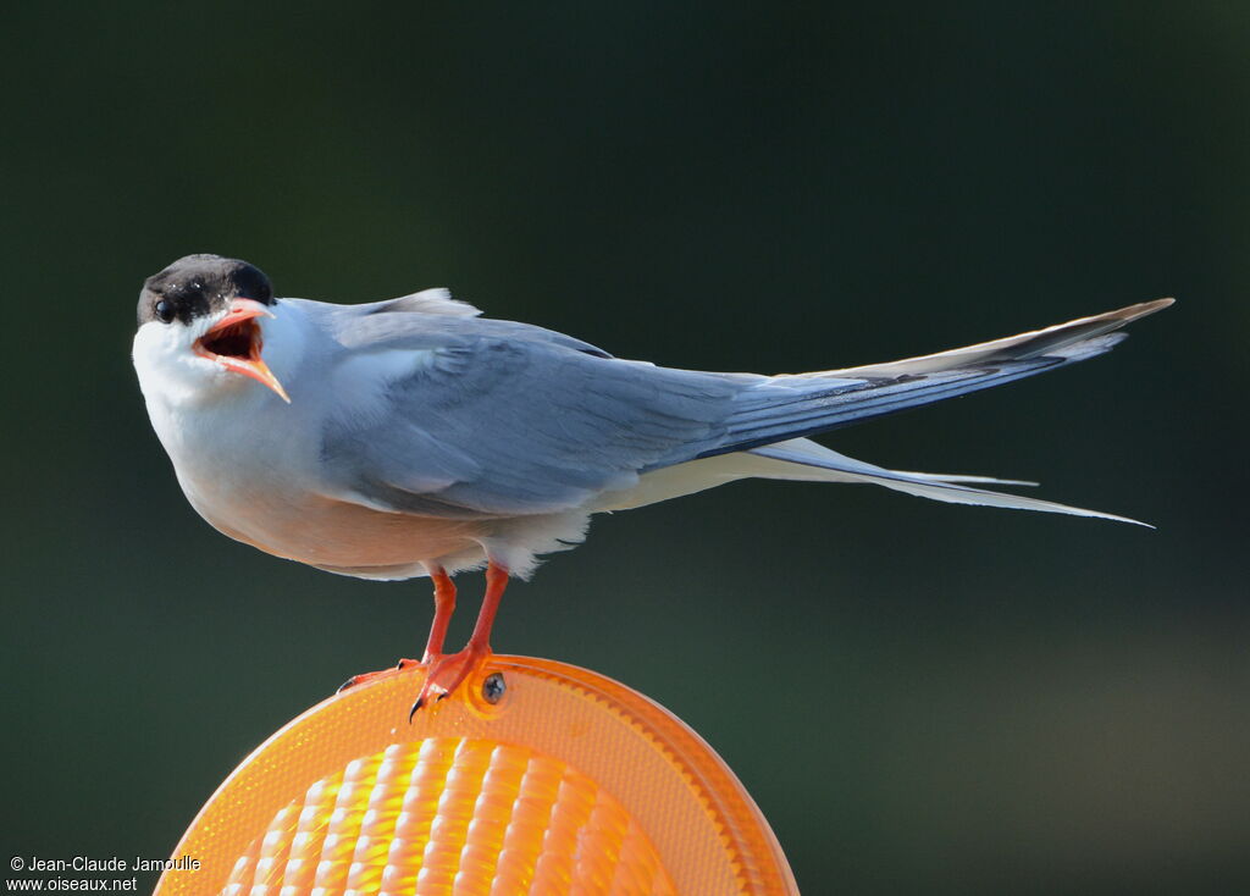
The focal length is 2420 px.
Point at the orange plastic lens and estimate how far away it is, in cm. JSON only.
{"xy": [481, 796], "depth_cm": 66.4}
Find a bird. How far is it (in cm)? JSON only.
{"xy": [501, 426], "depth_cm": 77.9}
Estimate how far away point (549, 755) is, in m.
0.679
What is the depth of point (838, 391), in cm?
78.2
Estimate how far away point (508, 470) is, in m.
0.768
